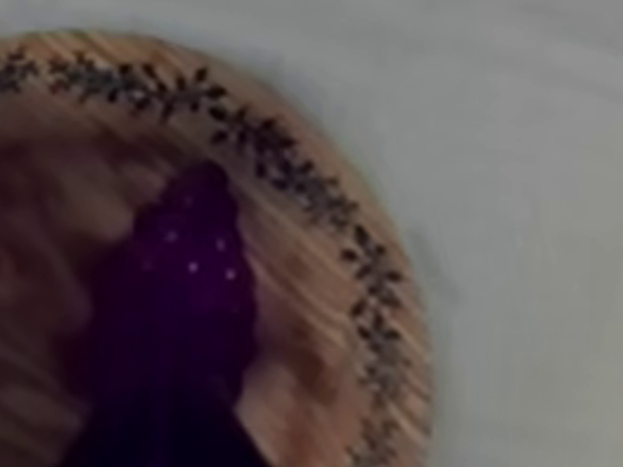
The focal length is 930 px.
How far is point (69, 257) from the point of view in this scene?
1.233ft

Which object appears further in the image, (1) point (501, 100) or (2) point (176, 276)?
(1) point (501, 100)

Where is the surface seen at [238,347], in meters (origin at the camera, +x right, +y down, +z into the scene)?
(-0.027, 0.043, 0.345)

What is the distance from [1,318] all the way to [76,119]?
3.56 inches

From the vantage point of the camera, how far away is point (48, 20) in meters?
0.387

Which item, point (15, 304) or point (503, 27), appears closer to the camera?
point (15, 304)

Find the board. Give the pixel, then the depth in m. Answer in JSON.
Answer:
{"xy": [309, 337], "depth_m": 0.380}

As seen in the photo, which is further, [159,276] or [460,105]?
[460,105]

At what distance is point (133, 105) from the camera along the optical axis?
38.1 centimetres

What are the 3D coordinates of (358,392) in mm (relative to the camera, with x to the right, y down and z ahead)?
(20, 65, 377)

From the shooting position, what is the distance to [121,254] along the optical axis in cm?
34.7

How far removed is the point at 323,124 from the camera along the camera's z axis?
397 mm

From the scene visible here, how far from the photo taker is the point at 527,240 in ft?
1.326

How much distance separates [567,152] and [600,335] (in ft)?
0.276

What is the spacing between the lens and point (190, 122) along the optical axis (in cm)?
38.2

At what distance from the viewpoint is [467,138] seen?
1.330 feet

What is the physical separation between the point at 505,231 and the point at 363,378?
92mm

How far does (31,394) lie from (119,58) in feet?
0.483
